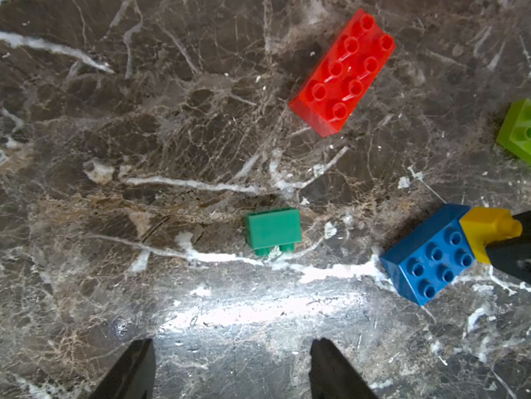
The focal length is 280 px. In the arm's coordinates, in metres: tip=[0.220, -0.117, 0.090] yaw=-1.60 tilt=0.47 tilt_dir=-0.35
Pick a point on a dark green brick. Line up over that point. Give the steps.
Dark green brick: at (271, 227)
Spot straight below the gripper: (210, 276)
Gap right in the picture ≈ 0.034 m
Gap up in the picture ≈ 0.031 m
Picture right, in the arm's axes = (cos(yaw), sin(yaw)) = (cos(-1.60), sin(-1.60)) = (-0.029, -1.000)
Picture up, in the arm's axes = (-sin(yaw), cos(yaw)) = (1.000, -0.029)
Move = gap right × picture right + gap up × picture up = 0.034 × (-0.029, -1.000) + 0.031 × (1.000, -0.029) = (0.030, -0.035) m
New position = tip + move = (0.220, -0.117) + (0.030, -0.035) = (0.250, -0.152) m
Distance to move = √(0.030² + (-0.035)²) = 0.046 m
Lined up to begin with (within 0.02 m)? 0.046 ≥ 0.02, so no
